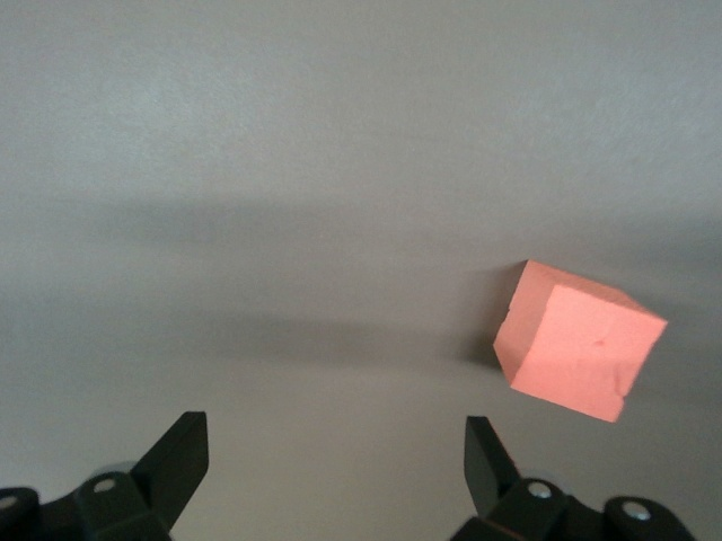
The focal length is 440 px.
The planar move that aligns the end effector with the orange block at 577,338 is 4.7 inches right and 0.9 inches up.
Looking down the gripper's axis, the fingertips are behind the orange block at 577,338 by 2.5 inches.
